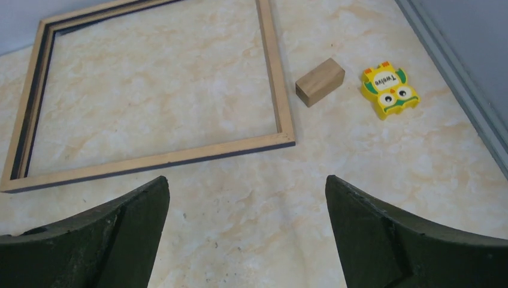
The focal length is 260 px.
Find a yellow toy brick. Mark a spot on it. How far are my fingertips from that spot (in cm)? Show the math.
Where the fingertips would meet: at (247, 181), depth: about 14.9 cm
Yellow toy brick: at (387, 90), depth: about 32.8 cm
Ahead = object depth - fingertip depth = 32.8 - 14.9 = 17.9 cm
Right of the fingertips: about 17.3 cm
Down from the fingertips: about -9.1 cm
Total distance = sqrt(ahead^2 + right^2 + down^2) = sqrt(17.9^2 + 17.3^2 + (-9.1)^2) = 26.5 cm
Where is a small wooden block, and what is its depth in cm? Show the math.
Pixel: (323, 79)
Opposite edges: (298, 97), (341, 67)
Size in the image = sqrt((341 - 298)^2 + (97 - 67)^2) = 52 px
Real size: about 6.6 cm
Distance from the camera = focal length * real size / size in the image = 260 * 6.6 / 52 = 33.0 cm
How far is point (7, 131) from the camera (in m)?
0.437
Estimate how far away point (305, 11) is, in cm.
41.8
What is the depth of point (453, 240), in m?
0.062
